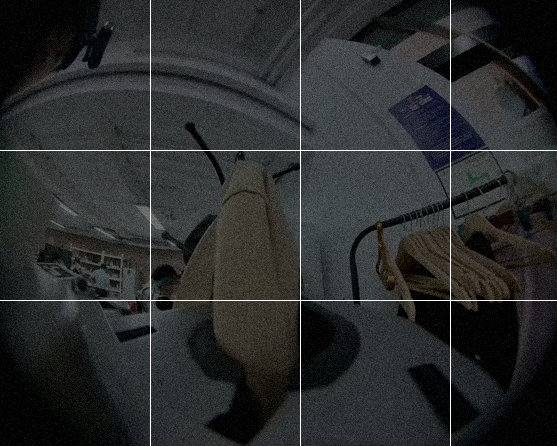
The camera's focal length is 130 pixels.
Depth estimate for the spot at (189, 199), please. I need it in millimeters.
I'd estimate 2070 mm.

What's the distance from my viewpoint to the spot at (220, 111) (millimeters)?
Approximately 657 mm.

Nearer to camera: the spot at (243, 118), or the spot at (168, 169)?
The spot at (243, 118) is closest.

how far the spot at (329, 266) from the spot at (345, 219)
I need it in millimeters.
roughly 308 mm

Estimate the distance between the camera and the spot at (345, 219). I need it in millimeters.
Its depth is about 727 mm.

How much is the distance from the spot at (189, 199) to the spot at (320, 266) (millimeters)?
Just about 2384 mm.

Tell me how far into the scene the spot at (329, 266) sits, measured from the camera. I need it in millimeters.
About 777 mm.

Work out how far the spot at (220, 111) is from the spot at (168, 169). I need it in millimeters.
I get 1252 mm.

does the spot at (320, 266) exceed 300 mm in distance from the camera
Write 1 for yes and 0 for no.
1

